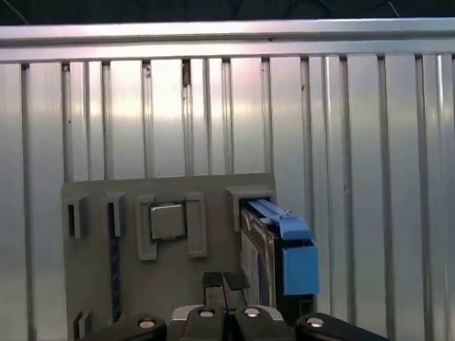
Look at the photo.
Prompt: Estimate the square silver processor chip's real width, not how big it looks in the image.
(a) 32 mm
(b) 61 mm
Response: (a) 32 mm

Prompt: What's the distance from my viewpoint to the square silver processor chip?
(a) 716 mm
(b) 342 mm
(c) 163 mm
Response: (b) 342 mm

